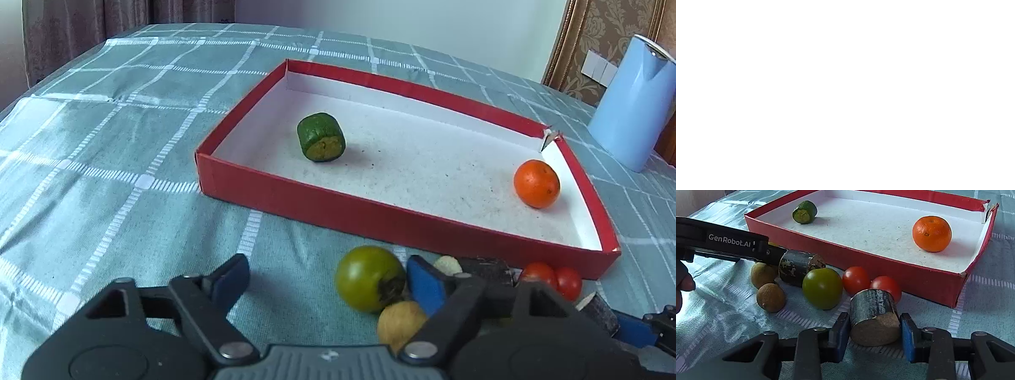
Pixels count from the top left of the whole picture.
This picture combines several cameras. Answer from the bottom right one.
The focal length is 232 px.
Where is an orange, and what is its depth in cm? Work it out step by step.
Position in the image: (932, 234)
Edge pixels: (912, 234), (952, 234)
Span in pixels = 952 - 912 = 40 px
True span ≈ 4.4 cm
Distance = focal length * true span / span in pixels = 232 * 4.4 / 40 = 25.5 cm
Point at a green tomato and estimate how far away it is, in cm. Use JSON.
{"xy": [822, 288], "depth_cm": 18.0}
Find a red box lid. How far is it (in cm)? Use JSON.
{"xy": [908, 273], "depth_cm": 18.6}
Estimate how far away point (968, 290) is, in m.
0.200
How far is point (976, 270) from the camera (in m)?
0.223
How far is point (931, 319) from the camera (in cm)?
17.7
